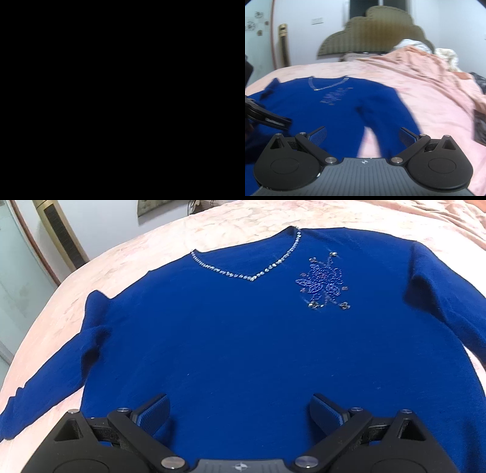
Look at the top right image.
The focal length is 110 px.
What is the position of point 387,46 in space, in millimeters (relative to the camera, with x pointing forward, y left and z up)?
(1607, -343, 804)

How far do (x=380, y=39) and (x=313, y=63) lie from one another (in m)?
1.06

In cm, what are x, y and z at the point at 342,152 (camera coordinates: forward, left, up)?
(17.6, 3.9, -9.4)

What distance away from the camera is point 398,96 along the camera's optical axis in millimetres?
334

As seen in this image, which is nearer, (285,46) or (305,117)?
(305,117)

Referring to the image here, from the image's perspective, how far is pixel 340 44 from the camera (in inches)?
56.84

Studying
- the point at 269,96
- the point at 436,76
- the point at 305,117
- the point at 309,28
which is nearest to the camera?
the point at 305,117

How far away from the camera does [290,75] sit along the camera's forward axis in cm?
57.4

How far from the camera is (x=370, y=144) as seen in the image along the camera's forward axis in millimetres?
195

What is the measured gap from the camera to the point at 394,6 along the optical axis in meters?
1.34

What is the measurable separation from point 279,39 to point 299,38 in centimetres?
33.9

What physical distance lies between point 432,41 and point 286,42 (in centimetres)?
248.3

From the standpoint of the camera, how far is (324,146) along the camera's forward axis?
7.19 inches

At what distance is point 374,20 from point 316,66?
47.70 inches

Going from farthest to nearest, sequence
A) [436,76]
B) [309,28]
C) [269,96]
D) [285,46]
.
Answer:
[309,28]
[285,46]
[436,76]
[269,96]

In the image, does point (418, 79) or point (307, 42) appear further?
point (307, 42)

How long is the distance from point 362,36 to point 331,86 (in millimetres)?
1336

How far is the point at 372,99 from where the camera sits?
11.08 inches

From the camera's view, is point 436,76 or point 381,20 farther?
point 381,20

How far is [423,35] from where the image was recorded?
163.2cm

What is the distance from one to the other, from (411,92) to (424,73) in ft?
0.77

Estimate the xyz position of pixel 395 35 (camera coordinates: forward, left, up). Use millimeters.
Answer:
(1540, -471, 983)

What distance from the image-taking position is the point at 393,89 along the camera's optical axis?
0.36 metres
